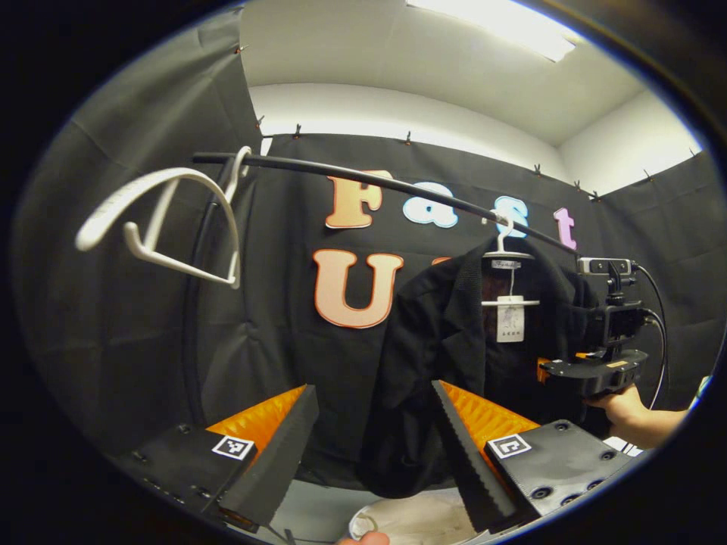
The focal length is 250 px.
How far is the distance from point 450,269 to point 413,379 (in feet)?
0.758

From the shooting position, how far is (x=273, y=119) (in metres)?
1.158

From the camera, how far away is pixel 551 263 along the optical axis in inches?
12.47

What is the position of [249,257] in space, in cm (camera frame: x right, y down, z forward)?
(-45.6, -6.8, 89.3)

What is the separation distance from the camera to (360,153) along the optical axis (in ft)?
3.411

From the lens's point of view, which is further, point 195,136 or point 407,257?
point 407,257

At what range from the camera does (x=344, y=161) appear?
3.353ft

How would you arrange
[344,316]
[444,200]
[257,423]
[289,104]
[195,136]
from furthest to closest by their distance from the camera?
[289,104], [344,316], [195,136], [444,200], [257,423]

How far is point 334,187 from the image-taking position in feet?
3.224

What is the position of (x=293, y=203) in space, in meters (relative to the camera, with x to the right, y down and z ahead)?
(-0.305, -0.337, 0.983)

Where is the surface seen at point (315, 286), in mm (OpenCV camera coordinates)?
(-184, 61, 911)

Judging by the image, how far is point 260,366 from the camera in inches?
32.74

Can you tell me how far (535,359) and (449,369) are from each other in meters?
0.163

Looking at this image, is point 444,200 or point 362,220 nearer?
point 444,200

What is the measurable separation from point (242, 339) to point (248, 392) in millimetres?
243

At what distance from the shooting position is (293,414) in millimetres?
102

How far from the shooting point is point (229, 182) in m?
0.249

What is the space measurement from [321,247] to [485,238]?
66.7cm

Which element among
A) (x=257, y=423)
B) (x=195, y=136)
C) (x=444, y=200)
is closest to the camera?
(x=257, y=423)

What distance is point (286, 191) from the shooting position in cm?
98.8

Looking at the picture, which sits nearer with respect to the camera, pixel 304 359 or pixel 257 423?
pixel 257 423

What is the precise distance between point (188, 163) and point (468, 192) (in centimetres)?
107.7

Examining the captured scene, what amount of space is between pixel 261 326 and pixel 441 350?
745 millimetres
